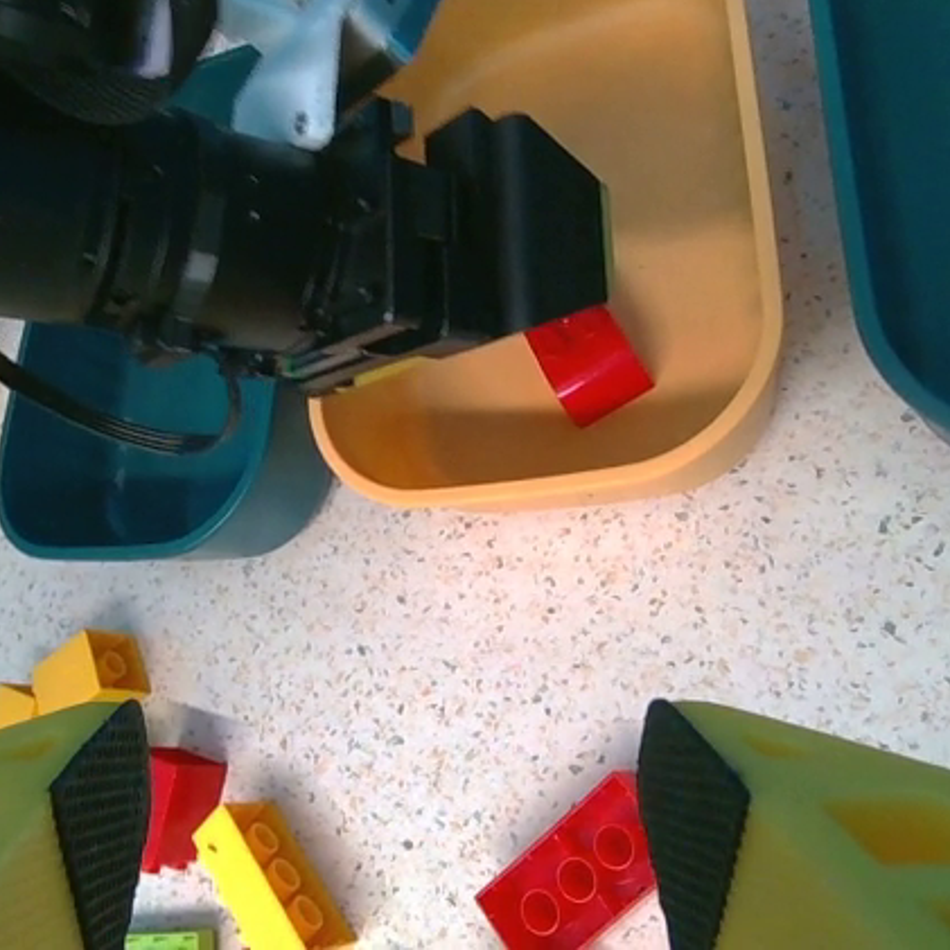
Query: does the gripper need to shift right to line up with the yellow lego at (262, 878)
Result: no
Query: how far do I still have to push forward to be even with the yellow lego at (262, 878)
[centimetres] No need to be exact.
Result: Around 14 centimetres forward.
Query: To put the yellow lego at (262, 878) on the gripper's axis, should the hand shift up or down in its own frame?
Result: Move the gripper down.
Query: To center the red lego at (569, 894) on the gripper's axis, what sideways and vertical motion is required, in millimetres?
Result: It's 56 millimetres right and 179 millimetres down in the gripper's frame.
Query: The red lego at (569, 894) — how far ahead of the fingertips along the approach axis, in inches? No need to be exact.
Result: Around 4 inches to go.
